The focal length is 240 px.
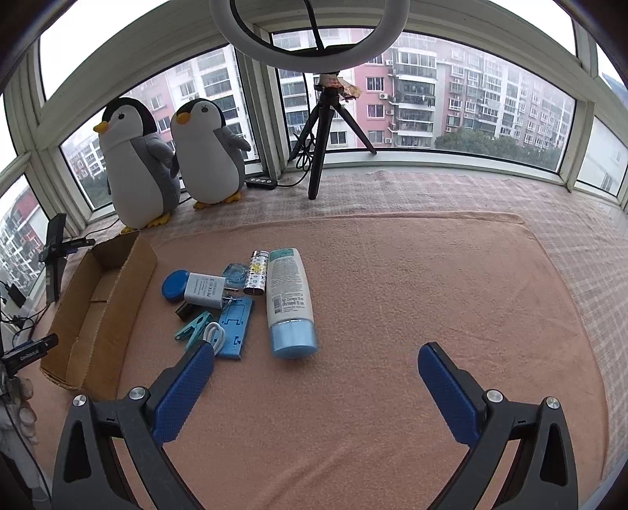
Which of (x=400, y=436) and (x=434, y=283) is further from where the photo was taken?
(x=434, y=283)

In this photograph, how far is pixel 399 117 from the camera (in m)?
0.422

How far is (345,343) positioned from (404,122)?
18.67 inches

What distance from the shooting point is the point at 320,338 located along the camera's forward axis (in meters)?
0.241

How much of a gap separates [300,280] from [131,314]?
248 millimetres

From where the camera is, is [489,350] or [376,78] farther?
[376,78]

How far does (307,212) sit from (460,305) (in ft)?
0.878

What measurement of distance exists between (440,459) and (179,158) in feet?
1.872

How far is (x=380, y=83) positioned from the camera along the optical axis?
0.369 meters

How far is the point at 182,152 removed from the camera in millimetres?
355

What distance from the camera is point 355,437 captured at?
0.569 feet

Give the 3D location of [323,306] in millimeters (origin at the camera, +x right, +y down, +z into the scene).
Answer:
(9, 37, 266)

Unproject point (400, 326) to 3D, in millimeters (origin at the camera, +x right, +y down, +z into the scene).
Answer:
(89, 57, 239)

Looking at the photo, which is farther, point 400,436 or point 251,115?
point 251,115

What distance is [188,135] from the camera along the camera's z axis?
329mm

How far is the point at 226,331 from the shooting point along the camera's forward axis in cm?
24.9

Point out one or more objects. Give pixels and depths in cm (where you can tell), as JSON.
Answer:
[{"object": "patterned lighter", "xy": [256, 272], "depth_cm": 28.0}, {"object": "white charger", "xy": [204, 290], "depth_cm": 25.9}, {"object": "black tripod", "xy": [322, 133], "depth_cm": 35.1}, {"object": "white cable", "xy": [214, 334]}, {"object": "teal clothes peg", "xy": [192, 325], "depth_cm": 25.1}, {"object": "empty cardboard box", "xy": [102, 309]}]

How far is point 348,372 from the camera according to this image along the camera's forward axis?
0.704 ft
